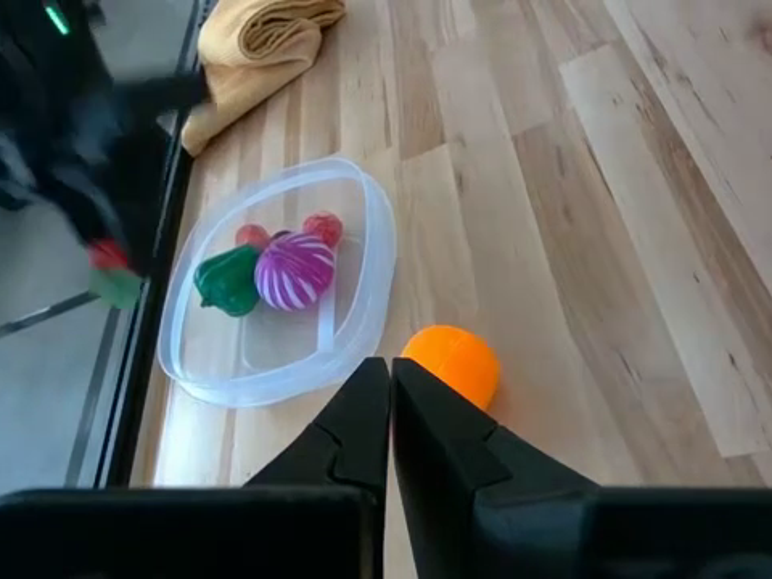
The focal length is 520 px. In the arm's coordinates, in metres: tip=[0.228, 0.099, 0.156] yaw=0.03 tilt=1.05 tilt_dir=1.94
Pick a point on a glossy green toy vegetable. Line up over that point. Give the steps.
Glossy green toy vegetable: at (225, 277)
Where the gripper would land: (567, 528)
Offset right in the image ≈ -0.172 m
Offset up in the image ≈ 0.165 m
Image right, in the arm's axes = (cos(yaw), sin(yaw)) = (cos(0.03), sin(0.03)) = (1.000, 0.030)
Image up, in the arm's axes = (-sin(yaw), cos(yaw)) = (-0.030, 1.000)
Move = offset right × image right + offset up × image up = -0.172 × (1.000, 0.030) + 0.165 × (-0.030, 1.000) = (-0.177, 0.160) m
Goal = tip + move = (0.228, 0.099) + (-0.177, 0.160) = (0.051, 0.259) m
Length of the move = √((-0.177)² + 0.160²) = 0.239 m
Already lined up (within 0.02 m)? 0.239 ≥ 0.02, so no
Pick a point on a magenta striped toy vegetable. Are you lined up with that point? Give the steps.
Magenta striped toy vegetable: at (295, 269)
Where the gripper would land: (567, 528)
Offset right in the image ≈ -0.122 m
Offset up in the image ≈ 0.160 m
Image right, in the arm's axes = (cos(yaw), sin(yaw)) = (cos(0.03), sin(0.03)) = (1.000, 0.030)
Image up, in the arm's axes = (-sin(yaw), cos(yaw)) = (-0.030, 1.000)
Move = offset right × image right + offset up × image up = -0.122 × (1.000, 0.030) + 0.160 × (-0.030, 1.000) = (-0.127, 0.156) m
Goal = tip + move = (0.228, 0.099) + (-0.127, 0.156) = (0.101, 0.255) m
Length of the move = √((-0.127)² + 0.156²) = 0.201 m
Lined up (within 0.02 m)? 0.201 ≥ 0.02, so no
